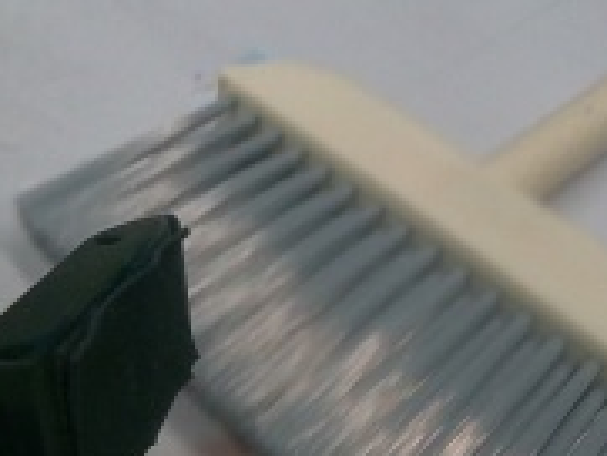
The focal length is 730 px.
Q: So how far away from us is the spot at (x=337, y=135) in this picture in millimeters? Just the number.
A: 203
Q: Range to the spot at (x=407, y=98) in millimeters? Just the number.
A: 262
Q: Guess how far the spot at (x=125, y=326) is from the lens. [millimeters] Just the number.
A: 82
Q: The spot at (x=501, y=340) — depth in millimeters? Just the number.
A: 167
